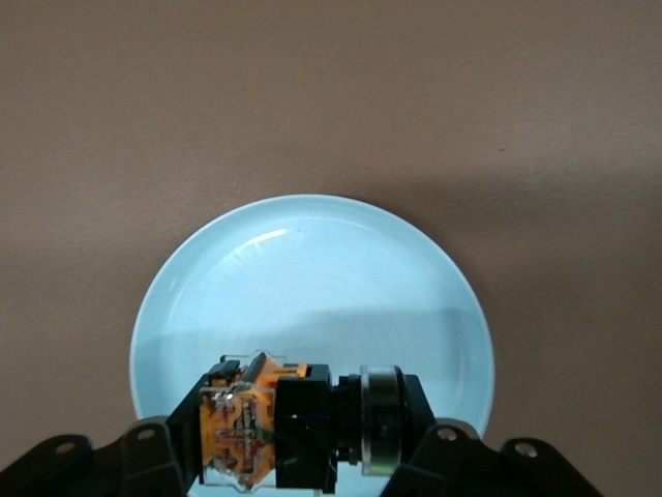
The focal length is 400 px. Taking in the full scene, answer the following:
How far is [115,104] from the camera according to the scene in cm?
21.2

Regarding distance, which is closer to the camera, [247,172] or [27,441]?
[247,172]

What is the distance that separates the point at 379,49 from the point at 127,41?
0.131 metres

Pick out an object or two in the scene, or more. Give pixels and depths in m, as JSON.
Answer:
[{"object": "orange switch", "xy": [286, 419], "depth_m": 0.122}]

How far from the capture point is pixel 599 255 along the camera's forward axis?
21.4cm

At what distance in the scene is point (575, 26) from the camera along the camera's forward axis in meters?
0.201

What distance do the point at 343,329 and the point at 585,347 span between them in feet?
0.442

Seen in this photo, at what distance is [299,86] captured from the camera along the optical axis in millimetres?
208

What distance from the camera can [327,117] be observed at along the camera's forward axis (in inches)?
8.25

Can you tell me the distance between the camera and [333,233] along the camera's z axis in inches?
8.06

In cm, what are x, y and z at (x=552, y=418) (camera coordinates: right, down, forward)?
(12.4, 9.4, 22.5)

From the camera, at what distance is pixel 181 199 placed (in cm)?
21.6

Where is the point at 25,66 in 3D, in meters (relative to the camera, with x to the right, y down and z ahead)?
(-0.163, -0.098, 0.211)

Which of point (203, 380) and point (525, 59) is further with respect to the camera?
point (525, 59)

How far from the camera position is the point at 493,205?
0.212 metres

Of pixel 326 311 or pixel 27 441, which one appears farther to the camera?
pixel 27 441

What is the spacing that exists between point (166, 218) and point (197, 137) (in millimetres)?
47

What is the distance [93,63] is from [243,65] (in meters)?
0.080
